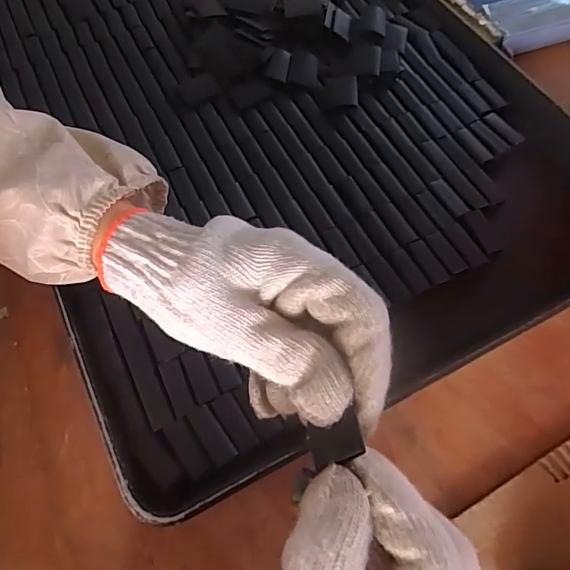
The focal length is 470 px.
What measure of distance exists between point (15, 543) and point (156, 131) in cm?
28.5

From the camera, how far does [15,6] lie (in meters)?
0.365

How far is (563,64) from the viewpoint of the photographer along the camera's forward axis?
17.51 inches

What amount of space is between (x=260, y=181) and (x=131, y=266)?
0.502ft

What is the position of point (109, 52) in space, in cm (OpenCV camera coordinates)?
(-15.6, -20.6, 36.7)

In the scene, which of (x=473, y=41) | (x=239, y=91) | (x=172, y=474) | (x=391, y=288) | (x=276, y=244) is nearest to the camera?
(x=276, y=244)

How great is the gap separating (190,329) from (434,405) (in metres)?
0.179

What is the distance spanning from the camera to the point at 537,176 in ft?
1.220

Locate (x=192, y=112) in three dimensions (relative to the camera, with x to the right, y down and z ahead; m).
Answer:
(-0.076, -0.141, 0.355)

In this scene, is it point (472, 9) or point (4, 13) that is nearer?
point (4, 13)

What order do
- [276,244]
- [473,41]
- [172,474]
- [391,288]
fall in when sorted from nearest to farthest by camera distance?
[276,244] < [172,474] < [391,288] < [473,41]

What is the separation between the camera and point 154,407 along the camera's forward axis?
0.894ft

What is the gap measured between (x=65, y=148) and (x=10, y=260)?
0.244 ft

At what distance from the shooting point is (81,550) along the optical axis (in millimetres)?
259

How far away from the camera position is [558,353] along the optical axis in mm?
340

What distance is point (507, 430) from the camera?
31.8 cm

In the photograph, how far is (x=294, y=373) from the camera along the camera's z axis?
0.653 ft

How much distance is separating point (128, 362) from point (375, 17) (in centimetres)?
34.8

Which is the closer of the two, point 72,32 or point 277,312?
point 277,312

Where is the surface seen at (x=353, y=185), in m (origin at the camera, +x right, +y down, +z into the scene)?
(0.046, -0.076, 0.349)

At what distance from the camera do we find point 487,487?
0.300 m

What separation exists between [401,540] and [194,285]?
0.115m

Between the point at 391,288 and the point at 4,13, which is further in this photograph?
the point at 4,13
